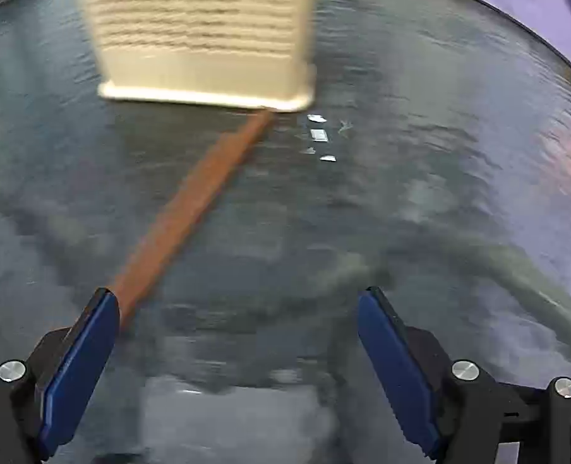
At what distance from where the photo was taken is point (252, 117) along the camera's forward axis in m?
0.217

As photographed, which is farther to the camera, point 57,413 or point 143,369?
point 143,369

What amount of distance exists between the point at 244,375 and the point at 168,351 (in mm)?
29

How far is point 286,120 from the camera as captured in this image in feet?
0.716

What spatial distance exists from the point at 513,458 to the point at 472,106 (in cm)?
22.3

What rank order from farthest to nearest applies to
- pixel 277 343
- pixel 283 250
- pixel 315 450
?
1. pixel 283 250
2. pixel 277 343
3. pixel 315 450

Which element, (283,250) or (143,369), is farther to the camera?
(283,250)

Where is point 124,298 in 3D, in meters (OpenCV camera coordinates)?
(-0.064, 0.028, 0.145)

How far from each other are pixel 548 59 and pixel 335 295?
38.6cm

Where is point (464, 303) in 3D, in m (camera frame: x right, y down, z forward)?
(0.078, 0.033, 0.154)

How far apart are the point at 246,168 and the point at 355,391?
0.118 meters

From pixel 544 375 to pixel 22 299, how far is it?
0.750 feet

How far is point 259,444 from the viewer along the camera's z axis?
0.118 m

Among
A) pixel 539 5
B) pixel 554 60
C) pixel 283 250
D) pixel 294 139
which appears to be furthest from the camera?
pixel 539 5

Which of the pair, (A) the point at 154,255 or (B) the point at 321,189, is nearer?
(A) the point at 154,255

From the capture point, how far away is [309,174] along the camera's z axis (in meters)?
0.193

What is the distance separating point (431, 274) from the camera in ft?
0.534

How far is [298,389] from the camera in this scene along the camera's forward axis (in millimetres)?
131

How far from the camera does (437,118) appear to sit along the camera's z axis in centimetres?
23.1

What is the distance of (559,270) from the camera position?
0.166 m

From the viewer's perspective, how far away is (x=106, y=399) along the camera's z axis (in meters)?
0.121

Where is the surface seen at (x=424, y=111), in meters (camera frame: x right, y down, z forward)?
(0.093, -0.076, 0.235)

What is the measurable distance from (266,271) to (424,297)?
0.068 m
